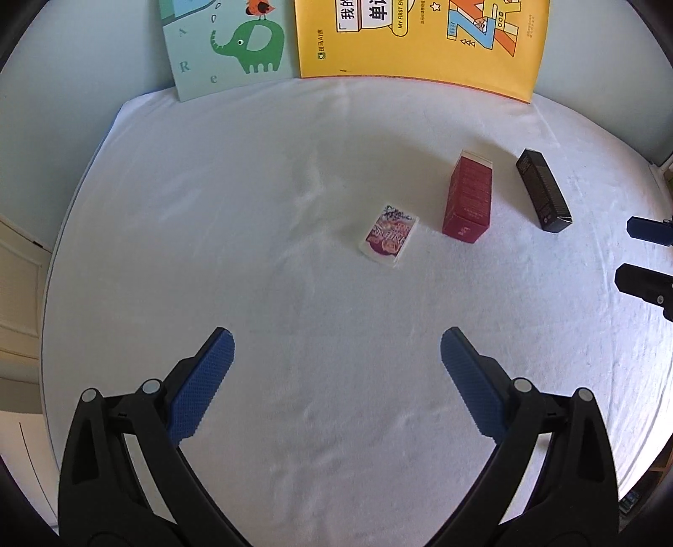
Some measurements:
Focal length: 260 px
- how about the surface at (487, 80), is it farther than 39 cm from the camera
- No
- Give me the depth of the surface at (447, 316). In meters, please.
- Approx. 0.162 m
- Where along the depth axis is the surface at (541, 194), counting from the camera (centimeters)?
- Approx. 17.3 cm
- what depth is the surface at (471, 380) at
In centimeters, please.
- Approx. 7.8 cm
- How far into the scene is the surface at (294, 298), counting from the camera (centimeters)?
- Approx. 17.1 cm
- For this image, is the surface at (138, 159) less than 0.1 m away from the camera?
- No
